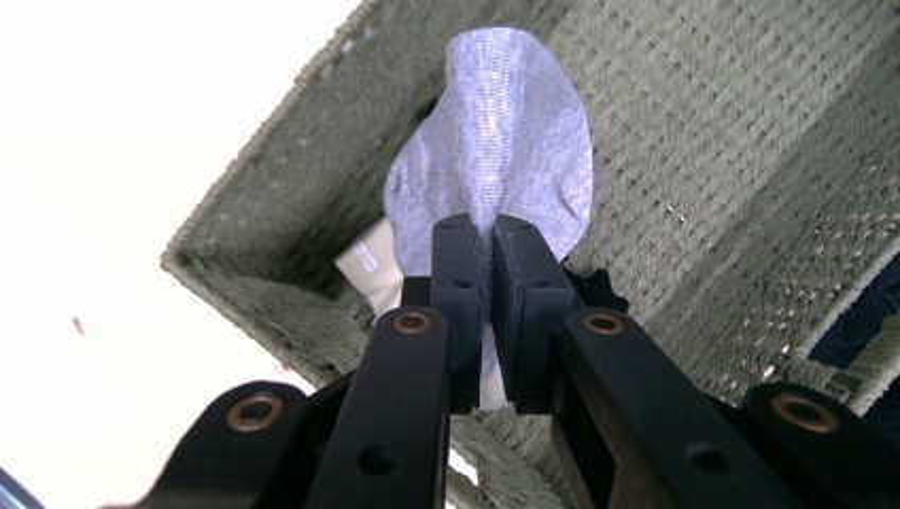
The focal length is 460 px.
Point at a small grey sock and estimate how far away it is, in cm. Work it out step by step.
Position in the image: (495, 155)
Endpoints: (472, 32), (493, 224)
Size in the image = sqrt((493 - 472)^2 + (224 - 32)^2) = 193 px
Actual size: about 5.0 cm
Depth = focal length * actual size / size in the image = 460 * 5.0 / 193 = 11.9 cm
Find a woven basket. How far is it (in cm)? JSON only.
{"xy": [741, 94], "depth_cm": 29.1}
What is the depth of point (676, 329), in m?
0.294
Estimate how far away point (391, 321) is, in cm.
7.8
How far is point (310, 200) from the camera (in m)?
0.276
